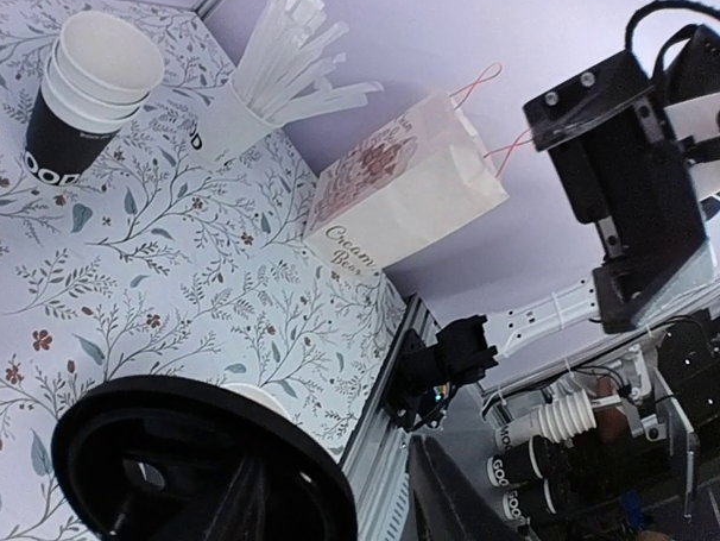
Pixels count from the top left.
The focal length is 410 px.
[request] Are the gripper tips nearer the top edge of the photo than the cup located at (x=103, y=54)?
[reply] no
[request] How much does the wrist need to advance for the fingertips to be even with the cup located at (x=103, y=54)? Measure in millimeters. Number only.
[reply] 210
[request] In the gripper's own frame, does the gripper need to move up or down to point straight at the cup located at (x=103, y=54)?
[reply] up
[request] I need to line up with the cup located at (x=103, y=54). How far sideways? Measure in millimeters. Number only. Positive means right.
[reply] -168
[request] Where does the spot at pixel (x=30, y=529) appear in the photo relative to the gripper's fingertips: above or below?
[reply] below
